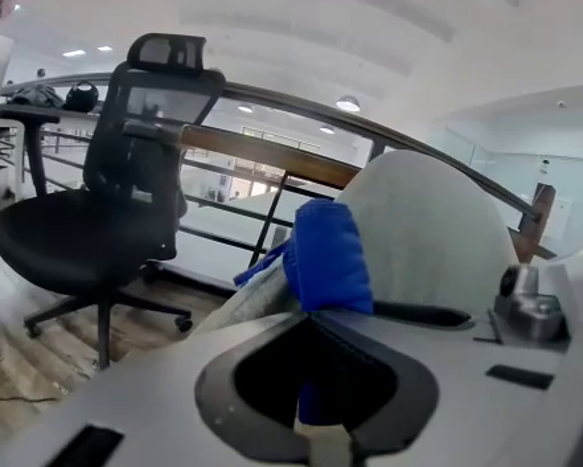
How far back from the lens is the spot at (390, 77) in cm? Digits only.
=> 344
Which is the closer of the two, the spot at (295, 61) or the spot at (391, 60)?
=> spot at (391, 60)
I need to know which is nearer the camera, the spot at (274, 61) or the spot at (417, 52).
=> spot at (417, 52)
I want to know how far the spot at (282, 52) is from the camera. [cm] Digits only.
=> 359
Find out if the spot at (434, 94) is farther than 100 cm from the camera
=> Yes.
So how far is the spot at (295, 61) from the spot at (417, 52) in cm? Digits only.
=> 277
